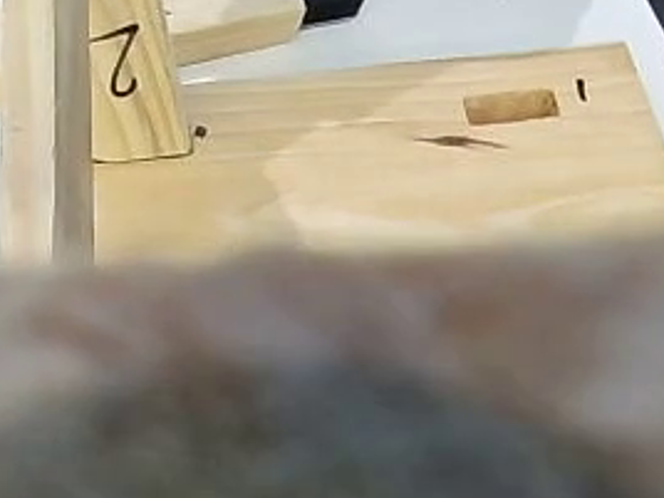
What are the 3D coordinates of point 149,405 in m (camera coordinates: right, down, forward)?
(-0.017, 0.015, 0.069)

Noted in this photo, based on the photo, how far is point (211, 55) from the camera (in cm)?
30.4

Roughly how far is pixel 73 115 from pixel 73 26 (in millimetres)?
16

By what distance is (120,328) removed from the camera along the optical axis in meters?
0.077

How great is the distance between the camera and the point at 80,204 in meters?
0.101

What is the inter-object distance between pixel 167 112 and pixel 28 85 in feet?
0.413

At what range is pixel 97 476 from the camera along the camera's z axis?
2.39 inches

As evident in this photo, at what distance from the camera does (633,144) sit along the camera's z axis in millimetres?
296

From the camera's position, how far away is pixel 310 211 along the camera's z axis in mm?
248

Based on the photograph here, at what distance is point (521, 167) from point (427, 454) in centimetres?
21.0

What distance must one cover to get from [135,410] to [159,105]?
16.9 cm

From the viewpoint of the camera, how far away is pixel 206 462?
0.065 meters

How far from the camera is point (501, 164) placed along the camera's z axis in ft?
0.902

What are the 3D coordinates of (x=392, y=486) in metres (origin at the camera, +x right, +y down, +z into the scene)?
(0.006, 0.023, 0.071)

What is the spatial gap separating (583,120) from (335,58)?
3.86 inches

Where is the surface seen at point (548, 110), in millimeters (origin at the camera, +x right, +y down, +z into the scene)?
(73, -47, 297)

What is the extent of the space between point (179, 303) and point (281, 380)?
0.050 ft

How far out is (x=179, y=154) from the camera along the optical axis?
24.7cm
